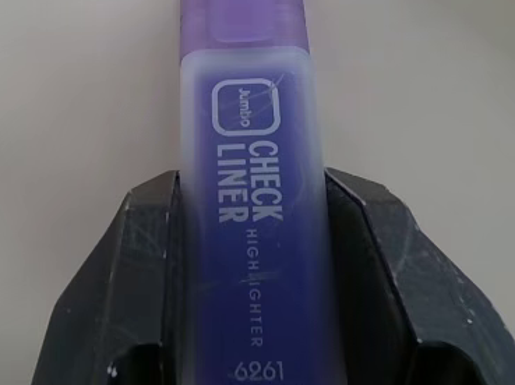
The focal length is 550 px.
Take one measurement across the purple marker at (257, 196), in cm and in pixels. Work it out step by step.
True size ≈ 2.2 cm
Edges: (184, 202), (324, 191)
Size in pixels = √((324 − 184)² + (202 − 191)²) = 140 px
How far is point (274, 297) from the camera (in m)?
0.078
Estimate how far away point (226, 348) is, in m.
0.076
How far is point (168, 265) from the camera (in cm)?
6.9
